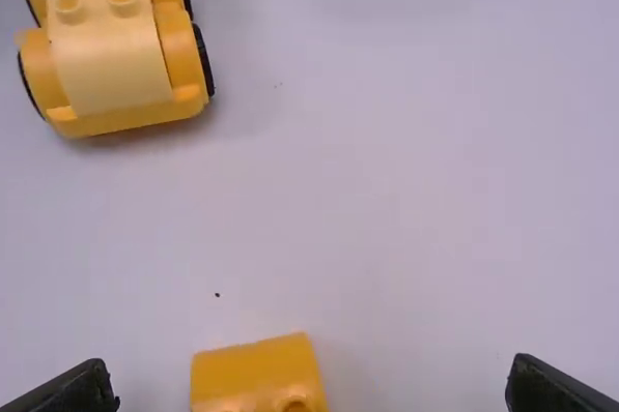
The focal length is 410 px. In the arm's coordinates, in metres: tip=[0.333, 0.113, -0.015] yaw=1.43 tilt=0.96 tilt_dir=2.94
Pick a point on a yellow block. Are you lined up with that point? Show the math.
Yellow block: at (258, 402)
Spot straight below the gripper: (309, 381)
Gap right in the image ≈ -0.011 m
Gap up in the image ≈ -0.005 m
Image right, in the arm's axes = (cos(yaw), sin(yaw)) = (cos(1.43), sin(1.43)) = (0.140, 0.990)
Image up, in the arm's axes = (-sin(yaw), cos(yaw)) = (-0.990, 0.140)
Move = gap right · image right + gap up · image up = -0.011 · (0.140, 0.990) + (-0.005) · (-0.990, 0.140) = (0.003, -0.012) m
Goal = tip + move = (0.333, 0.113) + (0.003, -0.012) = (0.336, 0.101) m
Length of the move = √(0.003² + (-0.012)²) = 0.012 m
Lined up (within 0.02 m)? 0.012 < 0.02, so yes
